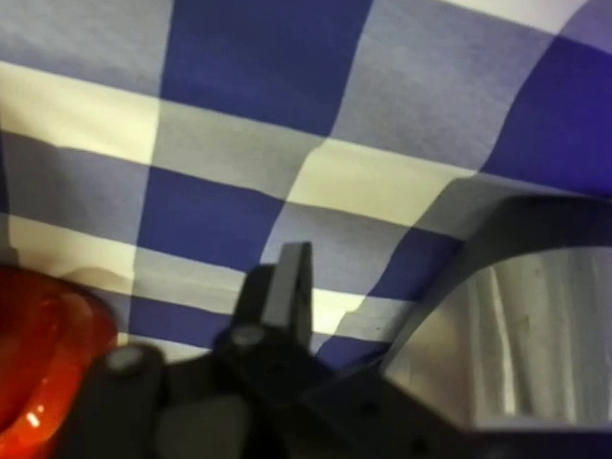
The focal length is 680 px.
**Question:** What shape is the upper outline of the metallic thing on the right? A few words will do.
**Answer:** Curved, like an arc

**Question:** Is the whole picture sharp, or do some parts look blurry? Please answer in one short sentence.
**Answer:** The picture is somewhat soft overall, and the dark gripper close to the camera is clearly blurry.

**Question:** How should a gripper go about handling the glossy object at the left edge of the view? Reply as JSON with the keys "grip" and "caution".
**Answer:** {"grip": "close gently on its rim or edge once more of it is in view", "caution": "the shiny surface may be slippery, so avoid squeezing hard or moving fast"}

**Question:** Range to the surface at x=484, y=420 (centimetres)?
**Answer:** 16.0 centimetres

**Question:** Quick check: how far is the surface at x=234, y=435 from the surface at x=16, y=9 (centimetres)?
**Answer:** 10.2 centimetres

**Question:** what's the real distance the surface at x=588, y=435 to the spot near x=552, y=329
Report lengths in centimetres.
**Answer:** 6.5 centimetres

